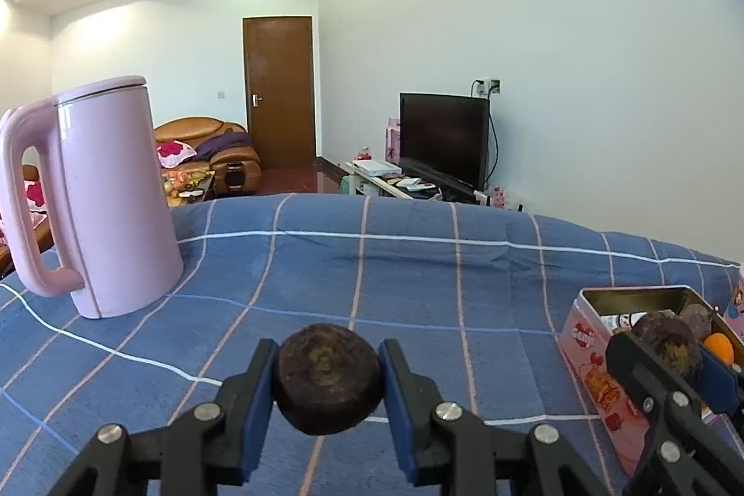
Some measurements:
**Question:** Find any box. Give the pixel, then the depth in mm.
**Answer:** (x=591, y=355), 177 mm

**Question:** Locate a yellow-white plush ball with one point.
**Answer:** The camera can't see the yellow-white plush ball from here.

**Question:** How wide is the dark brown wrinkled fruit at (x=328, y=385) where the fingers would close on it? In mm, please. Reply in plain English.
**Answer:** The dark brown wrinkled fruit at (x=328, y=385) is roughly 37 mm across.

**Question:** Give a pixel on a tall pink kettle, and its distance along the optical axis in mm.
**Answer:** (x=93, y=209), 229 mm

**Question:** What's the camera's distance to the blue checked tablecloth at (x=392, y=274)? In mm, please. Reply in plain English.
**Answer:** The camera is separated from the blue checked tablecloth at (x=392, y=274) by 295 mm.

